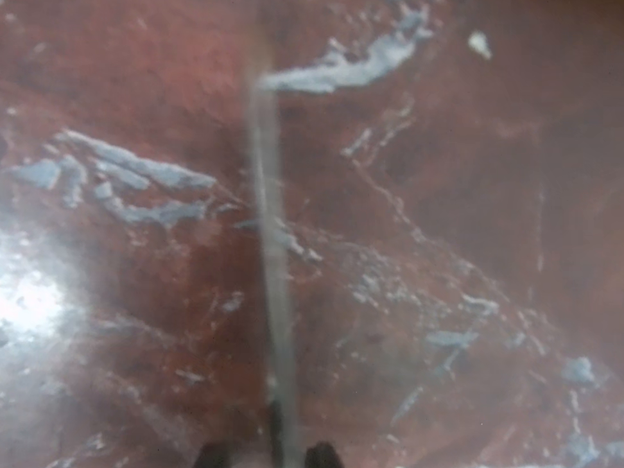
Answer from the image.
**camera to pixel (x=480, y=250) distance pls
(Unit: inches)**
4.2 inches

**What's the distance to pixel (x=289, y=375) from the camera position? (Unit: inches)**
4.0 inches

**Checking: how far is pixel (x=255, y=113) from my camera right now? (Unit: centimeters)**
8.2 centimeters

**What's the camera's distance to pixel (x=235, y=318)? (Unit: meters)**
0.093 meters

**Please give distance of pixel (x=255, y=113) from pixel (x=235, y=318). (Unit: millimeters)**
41 millimeters

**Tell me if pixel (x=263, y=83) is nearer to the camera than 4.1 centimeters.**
Nope

